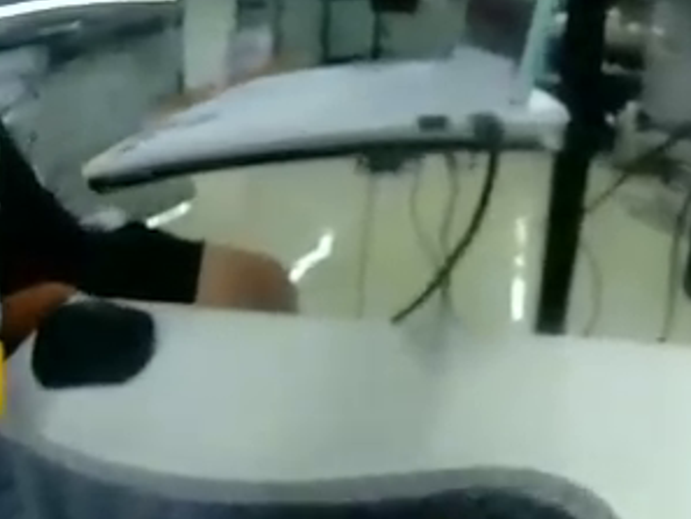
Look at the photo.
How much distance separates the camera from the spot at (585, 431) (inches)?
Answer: Roughly 8 in
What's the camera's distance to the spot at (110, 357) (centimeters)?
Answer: Roughly 28 cm
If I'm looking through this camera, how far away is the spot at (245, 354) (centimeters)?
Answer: Roughly 28 cm
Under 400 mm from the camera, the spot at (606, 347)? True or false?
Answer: True
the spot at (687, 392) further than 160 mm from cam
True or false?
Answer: True
